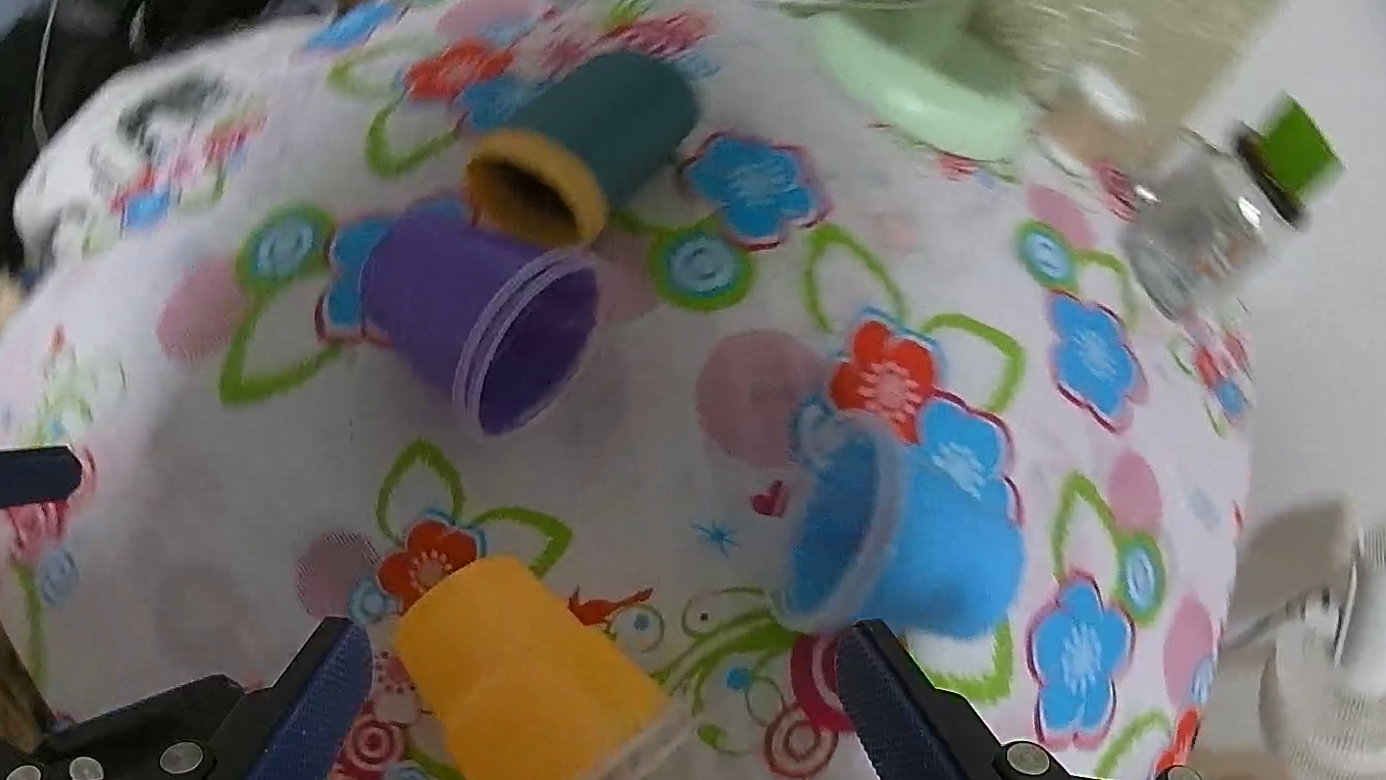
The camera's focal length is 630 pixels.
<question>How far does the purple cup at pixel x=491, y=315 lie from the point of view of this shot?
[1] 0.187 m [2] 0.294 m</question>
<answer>1</answer>
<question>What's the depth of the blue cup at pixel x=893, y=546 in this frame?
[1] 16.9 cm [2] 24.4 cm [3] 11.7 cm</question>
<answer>1</answer>
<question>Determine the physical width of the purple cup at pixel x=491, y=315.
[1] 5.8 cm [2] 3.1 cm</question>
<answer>1</answer>
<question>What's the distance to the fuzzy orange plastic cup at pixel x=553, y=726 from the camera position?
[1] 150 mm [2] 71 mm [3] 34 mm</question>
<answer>1</answer>
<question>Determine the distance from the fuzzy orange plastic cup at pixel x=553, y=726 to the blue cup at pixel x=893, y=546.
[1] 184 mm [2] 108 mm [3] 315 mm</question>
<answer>2</answer>
